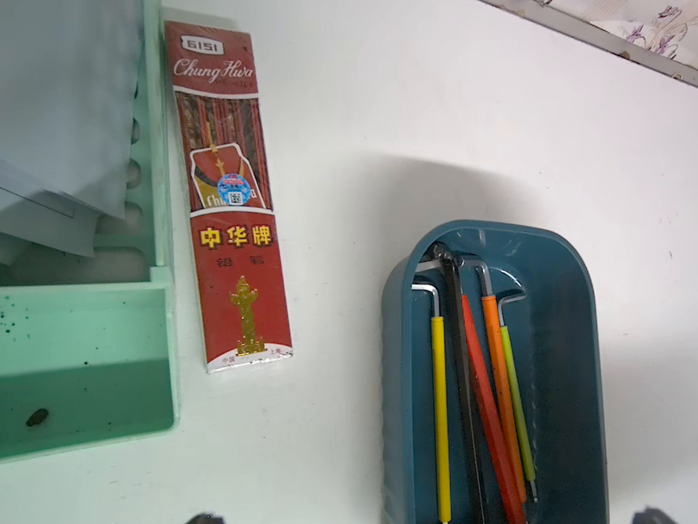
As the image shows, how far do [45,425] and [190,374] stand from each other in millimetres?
66

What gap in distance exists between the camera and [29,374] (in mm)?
245

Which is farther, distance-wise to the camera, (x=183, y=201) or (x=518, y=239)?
(x=518, y=239)

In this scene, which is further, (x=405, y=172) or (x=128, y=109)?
(x=405, y=172)

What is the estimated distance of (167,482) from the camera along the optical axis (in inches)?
10.08

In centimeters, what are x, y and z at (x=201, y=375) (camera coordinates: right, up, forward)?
(-8.4, -6.4, 27.0)

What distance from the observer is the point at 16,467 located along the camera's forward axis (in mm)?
239

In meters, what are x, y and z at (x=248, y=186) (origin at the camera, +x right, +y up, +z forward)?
(-0.058, 0.042, 0.280)

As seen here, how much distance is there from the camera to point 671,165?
1.509 feet

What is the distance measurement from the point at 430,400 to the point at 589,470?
0.430ft

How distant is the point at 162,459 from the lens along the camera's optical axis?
0.844 ft

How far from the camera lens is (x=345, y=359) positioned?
0.980 feet

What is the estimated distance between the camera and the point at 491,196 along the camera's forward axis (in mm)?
363

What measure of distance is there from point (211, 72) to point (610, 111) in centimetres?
40.4

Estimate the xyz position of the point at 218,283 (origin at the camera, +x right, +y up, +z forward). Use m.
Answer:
(-0.072, -0.013, 0.265)

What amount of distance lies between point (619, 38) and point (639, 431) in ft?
1.447

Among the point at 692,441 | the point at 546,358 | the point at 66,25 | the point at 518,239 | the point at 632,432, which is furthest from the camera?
the point at 692,441

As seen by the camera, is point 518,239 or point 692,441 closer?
point 518,239

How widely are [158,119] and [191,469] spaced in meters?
0.180

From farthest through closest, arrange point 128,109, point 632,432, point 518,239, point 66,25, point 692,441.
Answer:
point 692,441 > point 632,432 > point 518,239 > point 128,109 > point 66,25

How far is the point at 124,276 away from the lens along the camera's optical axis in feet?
0.869

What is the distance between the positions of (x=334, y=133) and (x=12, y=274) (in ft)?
0.647

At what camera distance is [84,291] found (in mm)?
181
